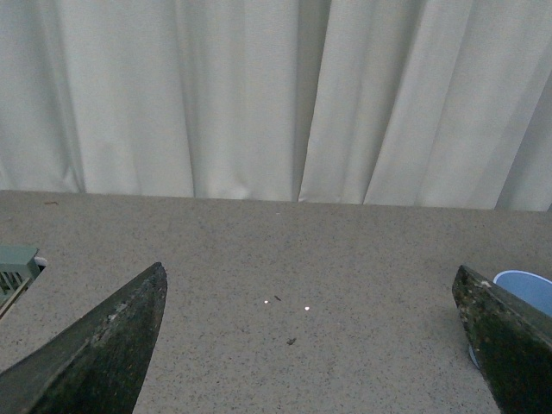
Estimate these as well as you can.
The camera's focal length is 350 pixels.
Question: how should u move the fingers to reach the blue cup @ [531, 288] (side, height, depth)
Spell it out.
Answer: Right by twenty-seven centimetres; down by nineteen centimetres; forward by twenty centimetres.

